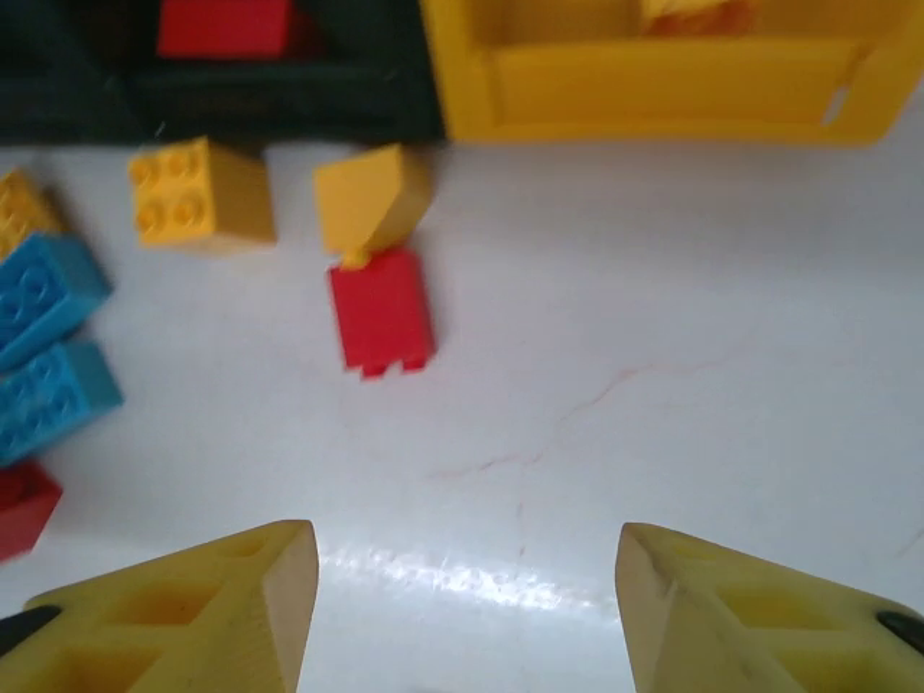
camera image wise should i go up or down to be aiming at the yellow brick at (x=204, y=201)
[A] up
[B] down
[A] up
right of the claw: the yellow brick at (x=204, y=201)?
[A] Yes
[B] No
[B] No
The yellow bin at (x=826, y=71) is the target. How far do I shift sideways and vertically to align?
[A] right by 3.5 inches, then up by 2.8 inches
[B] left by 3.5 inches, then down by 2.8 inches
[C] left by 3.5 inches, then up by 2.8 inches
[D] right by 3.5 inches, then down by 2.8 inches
[A] right by 3.5 inches, then up by 2.8 inches
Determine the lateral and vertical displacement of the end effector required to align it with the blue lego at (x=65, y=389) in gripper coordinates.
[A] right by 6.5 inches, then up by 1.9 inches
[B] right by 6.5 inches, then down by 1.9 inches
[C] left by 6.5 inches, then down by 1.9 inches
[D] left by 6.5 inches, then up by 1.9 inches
[C] left by 6.5 inches, then down by 1.9 inches
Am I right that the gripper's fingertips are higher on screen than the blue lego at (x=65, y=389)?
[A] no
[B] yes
[A] no
